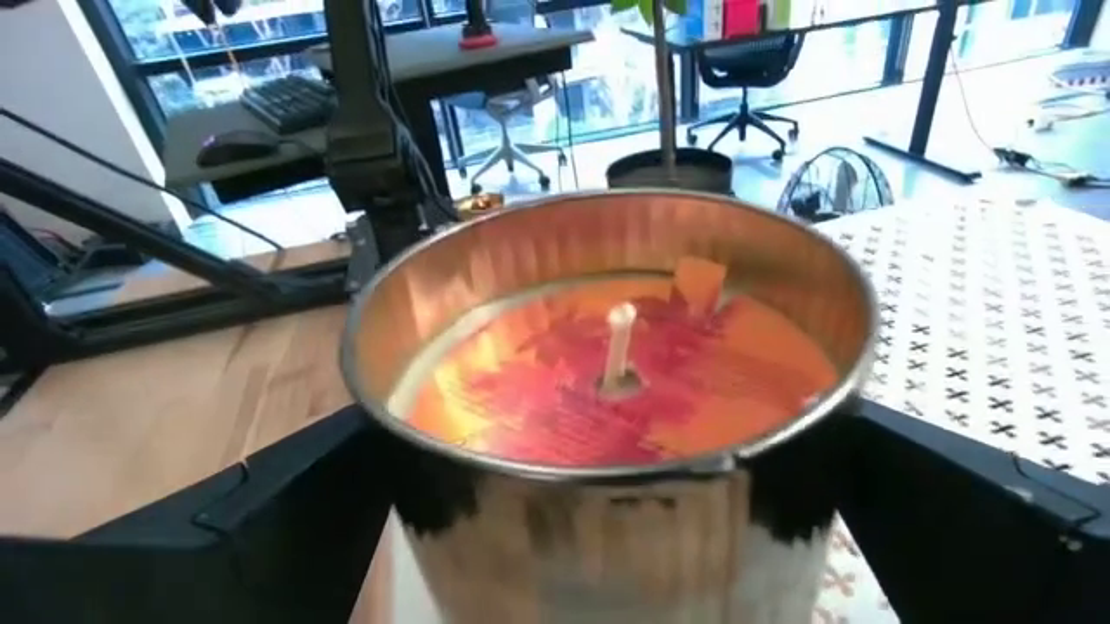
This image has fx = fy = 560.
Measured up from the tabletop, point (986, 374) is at 0.16 m.
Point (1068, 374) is 0.16 m above the tabletop.
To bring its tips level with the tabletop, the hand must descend 0.21 m.
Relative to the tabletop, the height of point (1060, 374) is 0.16 m.
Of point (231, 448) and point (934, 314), point (934, 314) is higher.
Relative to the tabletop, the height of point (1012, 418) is 0.16 m.
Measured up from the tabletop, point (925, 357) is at 0.16 m.
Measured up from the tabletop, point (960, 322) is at 0.16 m.
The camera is 0.29 m above the tabletop.
